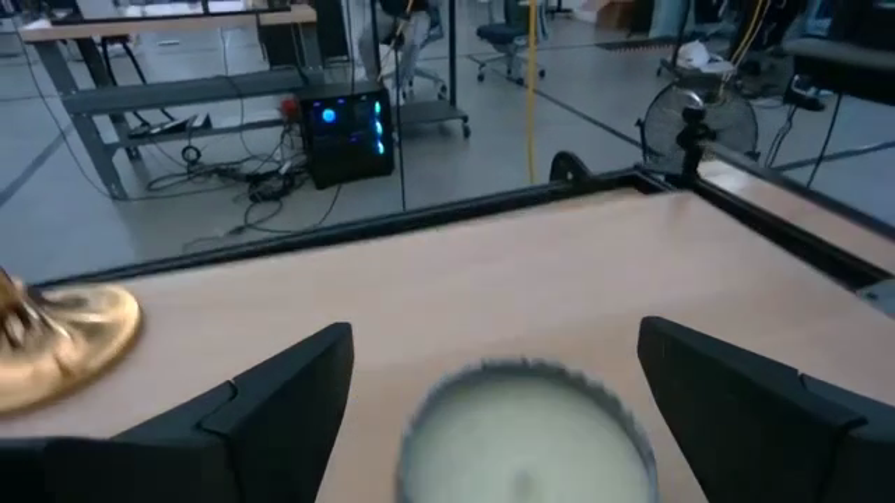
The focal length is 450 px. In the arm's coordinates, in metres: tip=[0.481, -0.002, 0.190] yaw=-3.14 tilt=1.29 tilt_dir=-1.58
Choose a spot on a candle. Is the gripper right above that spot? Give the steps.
Candle: at (483, 458)
Where the gripper would land: (485, 391)
Offset right in the image ~ -0.002 m
Offset up in the image ~ -0.018 m
Image right, in the arm's axes = (cos(yaw), sin(yaw)) = (cos(-3.14), sin(-3.14)) = (-1.000, -0.002)
Image up, in the arm's axes = (-sin(yaw), cos(yaw)) = (0.002, -1.000)
Move = offset right * image right + offset up * image up = -0.002 * (-1.000, -0.002) + (-0.018) * (0.002, -1.000) = (0.002, 0.018) m
Target = tip + move = (0.481, -0.002) + (0.002, 0.018) = (0.483, 0.016) m
Length of the move = sqrt(0.002**2 + 0.018**2) = 0.018 m
Lined up (within 0.02 m)? 0.018 < 0.02, so yes
